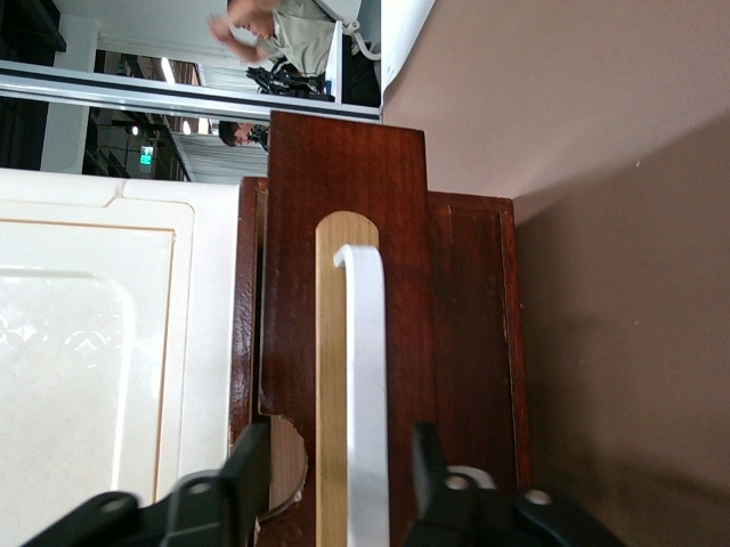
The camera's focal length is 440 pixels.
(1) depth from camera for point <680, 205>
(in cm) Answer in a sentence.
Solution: It's 19.9 centimetres away.
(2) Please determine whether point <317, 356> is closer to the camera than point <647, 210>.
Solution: Yes
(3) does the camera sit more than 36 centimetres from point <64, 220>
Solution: No
